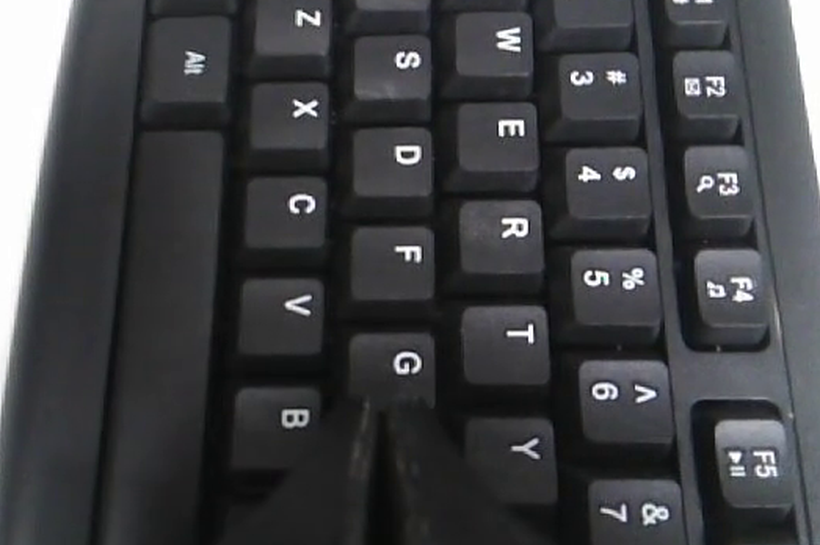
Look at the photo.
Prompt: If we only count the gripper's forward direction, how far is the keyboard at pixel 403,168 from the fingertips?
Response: 0.036 m

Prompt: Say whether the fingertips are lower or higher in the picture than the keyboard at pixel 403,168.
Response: Lower

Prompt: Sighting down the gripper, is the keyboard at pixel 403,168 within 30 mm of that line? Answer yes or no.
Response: No

